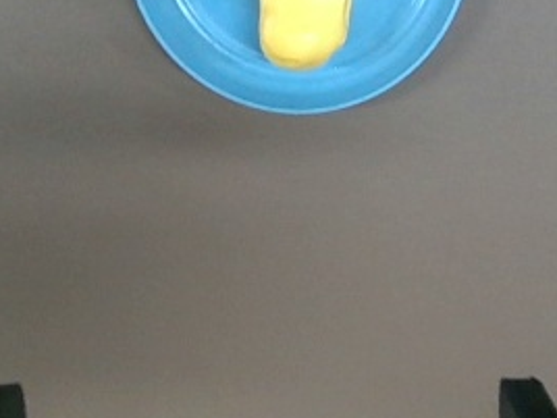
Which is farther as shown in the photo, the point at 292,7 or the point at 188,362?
the point at 188,362

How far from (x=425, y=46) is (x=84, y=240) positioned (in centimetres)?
26.2

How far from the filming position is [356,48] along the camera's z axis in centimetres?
47.8

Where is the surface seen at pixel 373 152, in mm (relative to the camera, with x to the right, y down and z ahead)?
(61, -37, 511)

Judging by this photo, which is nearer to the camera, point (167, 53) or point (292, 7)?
point (292, 7)

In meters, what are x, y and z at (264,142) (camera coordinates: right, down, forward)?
(-0.008, -0.043, 0.515)

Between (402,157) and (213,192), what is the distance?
0.125 meters

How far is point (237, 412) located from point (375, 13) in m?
0.305

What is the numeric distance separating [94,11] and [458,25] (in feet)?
0.731

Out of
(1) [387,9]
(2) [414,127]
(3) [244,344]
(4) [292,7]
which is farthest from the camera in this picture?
(3) [244,344]

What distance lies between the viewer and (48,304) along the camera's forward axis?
57.8cm

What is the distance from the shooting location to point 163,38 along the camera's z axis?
474 mm

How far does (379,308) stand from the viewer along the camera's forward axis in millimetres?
558

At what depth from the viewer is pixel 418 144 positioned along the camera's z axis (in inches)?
19.94

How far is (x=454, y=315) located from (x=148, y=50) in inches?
10.57

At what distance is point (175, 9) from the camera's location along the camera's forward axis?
47.3 centimetres

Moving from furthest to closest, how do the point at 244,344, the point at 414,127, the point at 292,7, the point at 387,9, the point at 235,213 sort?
the point at 244,344, the point at 235,213, the point at 414,127, the point at 387,9, the point at 292,7

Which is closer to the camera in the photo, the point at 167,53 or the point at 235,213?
the point at 167,53

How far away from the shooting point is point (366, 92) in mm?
479

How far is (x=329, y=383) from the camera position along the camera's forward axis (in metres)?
0.586

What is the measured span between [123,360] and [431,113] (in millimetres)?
280

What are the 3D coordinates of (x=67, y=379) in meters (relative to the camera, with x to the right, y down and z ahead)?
(-0.150, 0.120, 0.603)

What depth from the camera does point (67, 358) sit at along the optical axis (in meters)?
0.596
